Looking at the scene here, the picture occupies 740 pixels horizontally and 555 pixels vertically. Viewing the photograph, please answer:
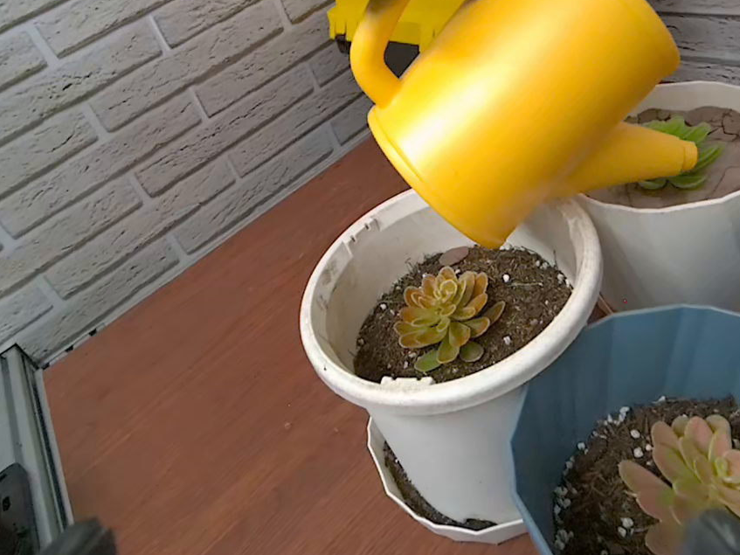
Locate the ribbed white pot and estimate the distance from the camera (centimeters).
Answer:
(681, 244), 32.8 centimeters

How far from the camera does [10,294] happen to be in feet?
2.40

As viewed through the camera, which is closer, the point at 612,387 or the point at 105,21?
the point at 612,387

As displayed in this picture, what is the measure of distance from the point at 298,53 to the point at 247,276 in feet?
1.08

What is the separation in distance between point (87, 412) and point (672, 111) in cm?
58.5

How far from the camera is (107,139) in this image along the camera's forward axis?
28.59 inches

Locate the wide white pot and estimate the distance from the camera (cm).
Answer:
(447,444), 30.6 cm

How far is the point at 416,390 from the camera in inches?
10.65

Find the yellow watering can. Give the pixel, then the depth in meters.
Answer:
[519, 91], 0.245 meters

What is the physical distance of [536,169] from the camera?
261 mm

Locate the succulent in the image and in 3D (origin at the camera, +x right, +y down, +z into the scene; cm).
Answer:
(447,313), at (4.5, 1.8, 34.1)

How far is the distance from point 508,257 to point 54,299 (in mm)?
615

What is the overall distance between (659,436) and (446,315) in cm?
12.6

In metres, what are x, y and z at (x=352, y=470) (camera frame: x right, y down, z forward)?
(-0.012, 0.126, 0.438)

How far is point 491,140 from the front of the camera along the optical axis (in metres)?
0.26

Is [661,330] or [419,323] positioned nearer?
[661,330]

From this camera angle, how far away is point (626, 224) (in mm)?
335

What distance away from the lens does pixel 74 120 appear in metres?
0.70

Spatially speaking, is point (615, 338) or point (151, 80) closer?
point (615, 338)

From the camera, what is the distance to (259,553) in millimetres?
421

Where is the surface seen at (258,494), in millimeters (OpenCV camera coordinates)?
(-81, 146, 457)
